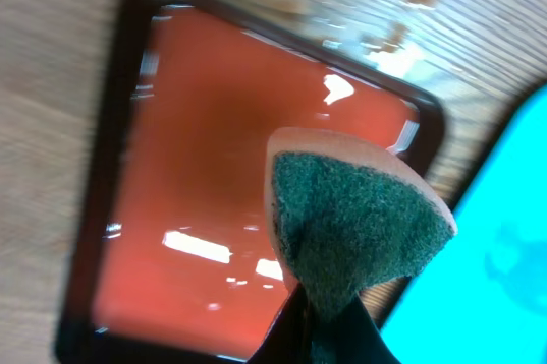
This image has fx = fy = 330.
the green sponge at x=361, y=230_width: 4 cm
